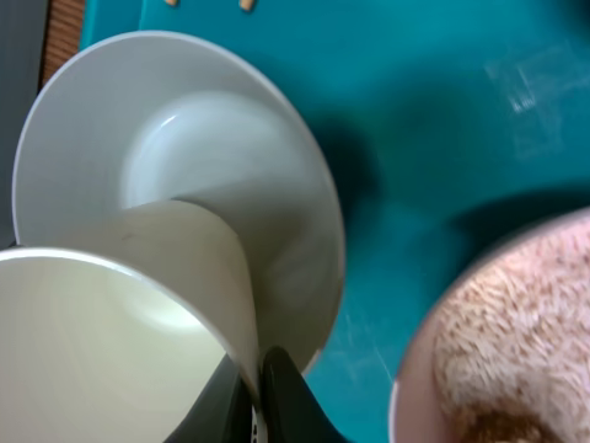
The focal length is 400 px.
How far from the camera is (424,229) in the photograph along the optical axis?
13.9 centimetres

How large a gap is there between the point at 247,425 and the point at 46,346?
0.240ft

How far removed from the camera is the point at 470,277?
12.5 cm

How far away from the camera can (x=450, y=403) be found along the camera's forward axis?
5.21 inches

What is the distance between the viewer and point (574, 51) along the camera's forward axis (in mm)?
118

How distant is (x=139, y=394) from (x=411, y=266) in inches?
3.93

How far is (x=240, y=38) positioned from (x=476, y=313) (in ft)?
0.405

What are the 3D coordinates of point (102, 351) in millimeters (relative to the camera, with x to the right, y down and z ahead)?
(-62, 42, 123)

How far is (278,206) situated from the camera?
0.146 metres

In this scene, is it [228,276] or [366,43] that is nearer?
[228,276]

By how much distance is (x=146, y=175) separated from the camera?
0.162m

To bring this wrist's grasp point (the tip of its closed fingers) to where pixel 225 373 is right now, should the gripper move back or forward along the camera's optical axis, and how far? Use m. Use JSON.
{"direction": "back", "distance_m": 0.019}

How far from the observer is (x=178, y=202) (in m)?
0.154

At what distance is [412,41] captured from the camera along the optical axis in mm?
129

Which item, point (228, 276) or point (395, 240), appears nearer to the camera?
point (228, 276)

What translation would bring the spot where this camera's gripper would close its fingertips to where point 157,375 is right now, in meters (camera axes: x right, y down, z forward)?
(-0.036, 0.017, 0.034)

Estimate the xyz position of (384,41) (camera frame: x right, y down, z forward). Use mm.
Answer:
(28, -58, 132)

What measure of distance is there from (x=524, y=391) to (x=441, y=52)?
10.5 cm

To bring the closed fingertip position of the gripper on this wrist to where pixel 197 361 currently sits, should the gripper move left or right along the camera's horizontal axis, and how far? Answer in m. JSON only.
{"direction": "left", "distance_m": 0.024}

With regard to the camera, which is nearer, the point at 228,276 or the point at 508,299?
the point at 228,276

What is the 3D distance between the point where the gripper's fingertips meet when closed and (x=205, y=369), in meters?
0.044

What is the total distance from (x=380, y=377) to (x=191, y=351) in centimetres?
7.2

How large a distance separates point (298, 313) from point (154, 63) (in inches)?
3.62

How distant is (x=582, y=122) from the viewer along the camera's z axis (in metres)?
0.121

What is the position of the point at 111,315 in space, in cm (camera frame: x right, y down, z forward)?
(-6.2, 3.2, 12.8)
